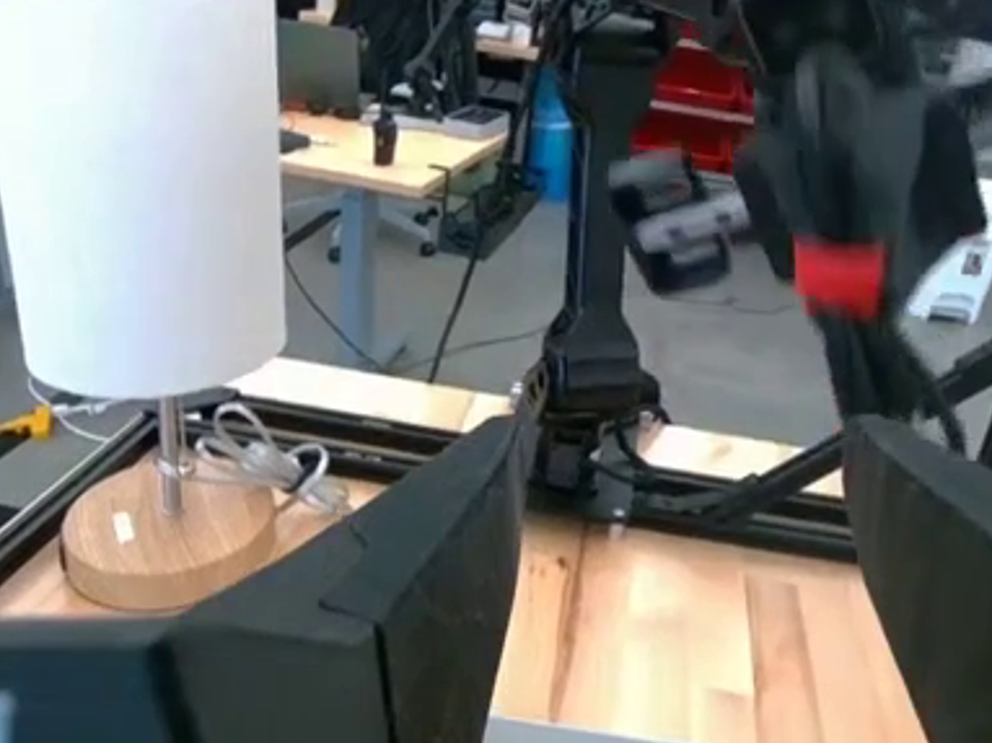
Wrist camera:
Question: Is the target, the red strap at (835,267), left or right of where the fingers are?
Answer: right

Question: How far should you strafe to line up with the lamp at (123,42)?
Answer: left by 0.265 metres

Question: Please tell me how far I should go up or down in the tool frame to center on the lamp at (123,42).
Answer: up by 0.040 metres

Question: Give me the range from the camera to the red strap at (835,267).
Answer: 0.257 metres

